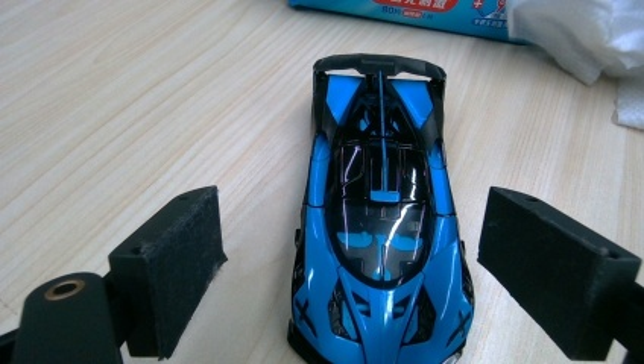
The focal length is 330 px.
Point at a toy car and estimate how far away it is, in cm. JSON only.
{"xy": [383, 298], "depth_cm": 11.9}
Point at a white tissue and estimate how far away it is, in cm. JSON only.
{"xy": [587, 31], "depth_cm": 19.0}
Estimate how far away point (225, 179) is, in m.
0.17
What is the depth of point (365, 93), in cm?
16.3
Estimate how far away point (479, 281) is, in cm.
14.5
